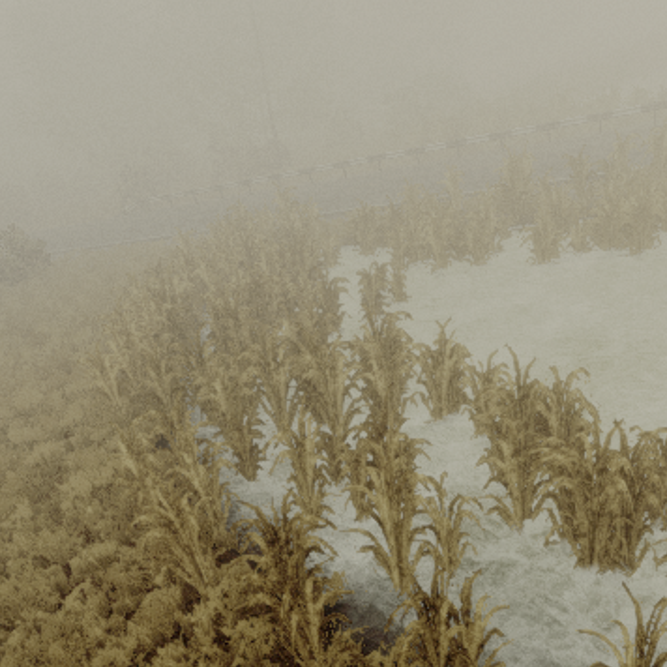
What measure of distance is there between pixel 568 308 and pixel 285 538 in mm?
10256

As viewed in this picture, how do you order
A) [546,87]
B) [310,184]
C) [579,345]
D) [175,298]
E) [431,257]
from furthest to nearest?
[546,87]
[310,184]
[431,257]
[175,298]
[579,345]

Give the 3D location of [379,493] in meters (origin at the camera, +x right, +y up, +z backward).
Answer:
(0.48, -1.71, -6.15)

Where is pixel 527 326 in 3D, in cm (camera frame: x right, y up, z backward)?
(419, 6, -1325)

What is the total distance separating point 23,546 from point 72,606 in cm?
198

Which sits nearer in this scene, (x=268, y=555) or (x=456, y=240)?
(x=268, y=555)

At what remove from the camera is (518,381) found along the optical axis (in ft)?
24.8

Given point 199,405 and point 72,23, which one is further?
point 72,23

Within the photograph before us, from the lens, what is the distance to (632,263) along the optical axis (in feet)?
49.4

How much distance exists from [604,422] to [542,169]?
15152mm

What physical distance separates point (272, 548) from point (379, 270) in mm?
10996

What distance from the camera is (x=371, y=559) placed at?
23.5ft

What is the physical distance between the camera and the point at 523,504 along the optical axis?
6.95 m

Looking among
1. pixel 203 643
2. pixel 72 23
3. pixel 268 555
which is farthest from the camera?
pixel 72 23

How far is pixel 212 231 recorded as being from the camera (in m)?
21.0

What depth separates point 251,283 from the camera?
1436cm

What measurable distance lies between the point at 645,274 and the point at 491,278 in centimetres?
367

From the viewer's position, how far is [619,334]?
12.0 meters

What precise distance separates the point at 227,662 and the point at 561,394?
4898 millimetres

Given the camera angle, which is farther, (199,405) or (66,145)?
(66,145)

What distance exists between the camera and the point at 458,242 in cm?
1676
